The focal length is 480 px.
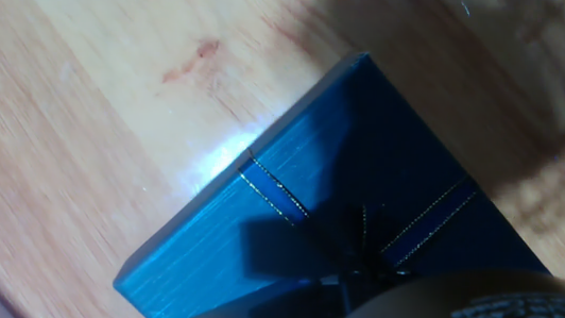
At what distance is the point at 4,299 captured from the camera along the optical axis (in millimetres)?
369

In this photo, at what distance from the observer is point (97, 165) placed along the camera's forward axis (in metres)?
0.362

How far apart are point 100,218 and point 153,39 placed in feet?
0.459

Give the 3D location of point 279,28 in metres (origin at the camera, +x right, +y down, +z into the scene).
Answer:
(-0.002, -0.096, 0.353)

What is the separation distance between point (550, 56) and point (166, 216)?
0.306 metres

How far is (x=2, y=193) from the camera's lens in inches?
14.35

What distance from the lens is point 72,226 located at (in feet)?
1.197

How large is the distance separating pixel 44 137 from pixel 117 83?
0.069 metres

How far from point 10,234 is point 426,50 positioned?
341mm

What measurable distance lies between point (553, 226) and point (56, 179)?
371 millimetres

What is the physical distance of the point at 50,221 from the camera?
365mm

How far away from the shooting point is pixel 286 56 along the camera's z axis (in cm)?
35.4

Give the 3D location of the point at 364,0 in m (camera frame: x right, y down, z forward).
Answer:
(0.060, -0.116, 0.351)

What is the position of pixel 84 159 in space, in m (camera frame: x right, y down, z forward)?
(-0.149, 0.000, 0.362)

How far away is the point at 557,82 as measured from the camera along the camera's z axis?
351mm

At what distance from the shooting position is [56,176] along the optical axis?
0.363 meters

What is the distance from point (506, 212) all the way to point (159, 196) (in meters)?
0.258

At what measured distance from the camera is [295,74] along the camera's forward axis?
0.355 meters
